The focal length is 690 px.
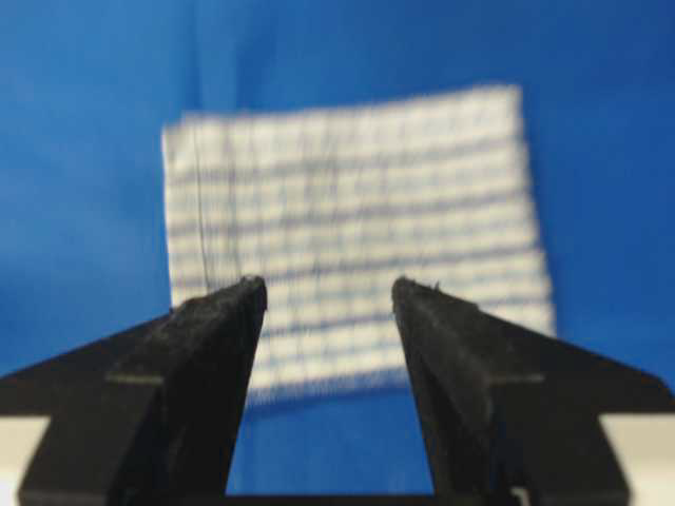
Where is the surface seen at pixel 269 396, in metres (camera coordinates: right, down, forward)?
(-0.030, 0.063, 0.321)

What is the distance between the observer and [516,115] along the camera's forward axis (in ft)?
1.148

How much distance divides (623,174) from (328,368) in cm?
18.3

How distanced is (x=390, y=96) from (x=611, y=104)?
0.118m

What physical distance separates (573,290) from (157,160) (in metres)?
0.221

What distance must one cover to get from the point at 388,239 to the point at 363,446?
0.099 metres

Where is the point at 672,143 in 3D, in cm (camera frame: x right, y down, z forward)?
(17.8, -6.3, 35.9)

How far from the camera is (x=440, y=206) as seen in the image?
0.341 metres

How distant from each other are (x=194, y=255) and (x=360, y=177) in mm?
91

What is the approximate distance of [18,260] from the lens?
0.343m

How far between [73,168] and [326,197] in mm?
134

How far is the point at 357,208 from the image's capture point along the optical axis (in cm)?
34.2

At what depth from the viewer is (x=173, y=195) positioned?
1.106ft

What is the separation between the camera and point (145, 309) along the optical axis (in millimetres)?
336

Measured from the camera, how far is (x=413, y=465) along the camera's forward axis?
1.034ft

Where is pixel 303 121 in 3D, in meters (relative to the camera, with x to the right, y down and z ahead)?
(-0.015, -0.072, 0.349)

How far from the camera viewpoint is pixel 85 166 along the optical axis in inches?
14.08

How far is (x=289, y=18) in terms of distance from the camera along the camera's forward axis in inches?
14.98
